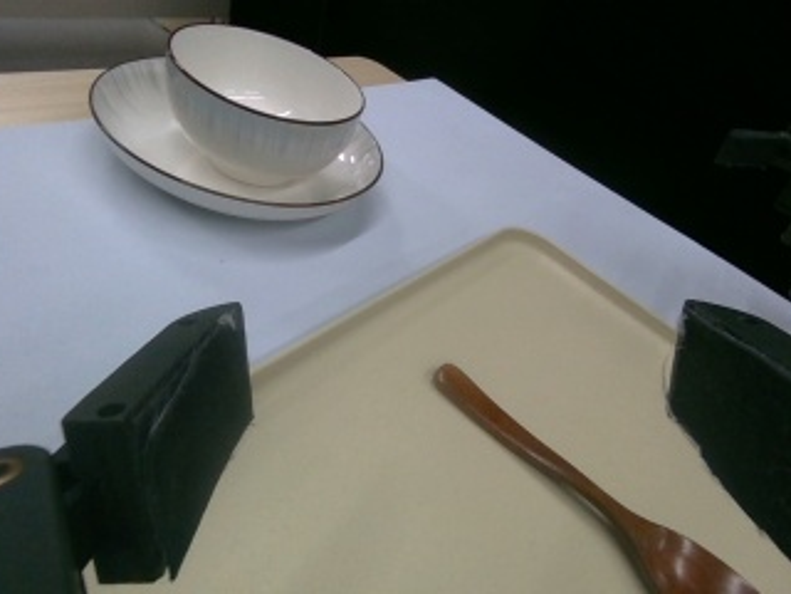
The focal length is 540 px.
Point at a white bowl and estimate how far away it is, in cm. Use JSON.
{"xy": [260, 87], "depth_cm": 35.7}
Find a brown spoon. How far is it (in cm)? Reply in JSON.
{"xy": [678, 568], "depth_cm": 22.6}
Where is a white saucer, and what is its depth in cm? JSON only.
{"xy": [132, 115], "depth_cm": 33.5}
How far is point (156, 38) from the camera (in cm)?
202.8
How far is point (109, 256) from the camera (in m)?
0.265
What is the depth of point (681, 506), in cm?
27.5
